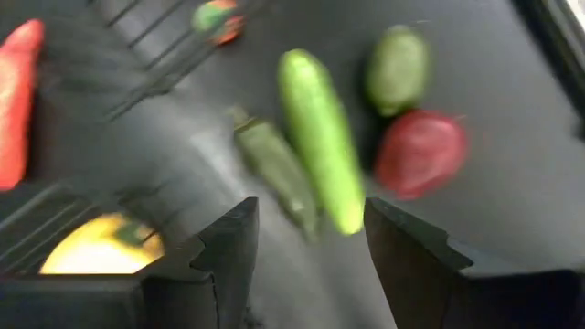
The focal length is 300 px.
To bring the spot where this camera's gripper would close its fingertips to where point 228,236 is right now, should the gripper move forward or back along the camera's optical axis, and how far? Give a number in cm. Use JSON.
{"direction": "back", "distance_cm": 3.5}

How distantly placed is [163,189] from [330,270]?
187 millimetres

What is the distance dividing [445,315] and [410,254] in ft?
0.051

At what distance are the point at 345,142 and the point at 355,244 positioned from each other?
0.113 metres

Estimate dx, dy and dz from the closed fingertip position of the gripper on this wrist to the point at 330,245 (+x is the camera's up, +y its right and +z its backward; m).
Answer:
(-0.067, 0.030, -0.197)

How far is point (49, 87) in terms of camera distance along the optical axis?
0.902 ft

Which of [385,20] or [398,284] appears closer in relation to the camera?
[398,284]

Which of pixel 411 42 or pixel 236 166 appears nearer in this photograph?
pixel 411 42

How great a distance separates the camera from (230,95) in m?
0.286

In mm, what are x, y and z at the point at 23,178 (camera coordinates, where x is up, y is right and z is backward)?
(-16, -254, -280)

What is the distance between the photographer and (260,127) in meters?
0.256

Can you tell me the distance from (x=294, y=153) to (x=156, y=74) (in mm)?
150

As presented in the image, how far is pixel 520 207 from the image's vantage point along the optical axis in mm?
316

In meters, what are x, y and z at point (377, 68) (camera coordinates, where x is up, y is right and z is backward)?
(0.079, 0.073, -0.254)

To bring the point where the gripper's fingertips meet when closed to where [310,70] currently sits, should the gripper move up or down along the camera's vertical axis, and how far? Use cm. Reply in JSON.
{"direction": "up", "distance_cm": 9.4}

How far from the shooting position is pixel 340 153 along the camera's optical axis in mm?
259

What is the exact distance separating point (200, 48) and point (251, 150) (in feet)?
0.368

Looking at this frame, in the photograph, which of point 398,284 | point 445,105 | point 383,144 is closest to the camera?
point 398,284

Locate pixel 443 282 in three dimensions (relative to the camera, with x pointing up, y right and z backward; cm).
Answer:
(-2.5, 3.2, -6.2)

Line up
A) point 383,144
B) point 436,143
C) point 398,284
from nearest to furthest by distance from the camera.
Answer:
1. point 398,284
2. point 436,143
3. point 383,144

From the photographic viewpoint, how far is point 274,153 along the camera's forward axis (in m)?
0.259

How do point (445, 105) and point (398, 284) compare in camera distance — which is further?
point (445, 105)

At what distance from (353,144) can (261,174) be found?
0.320 feet

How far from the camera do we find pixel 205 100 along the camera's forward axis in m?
0.285

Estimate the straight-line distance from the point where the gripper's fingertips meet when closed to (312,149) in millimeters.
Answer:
151

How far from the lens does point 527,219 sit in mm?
318

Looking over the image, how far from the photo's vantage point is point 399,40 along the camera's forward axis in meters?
0.250
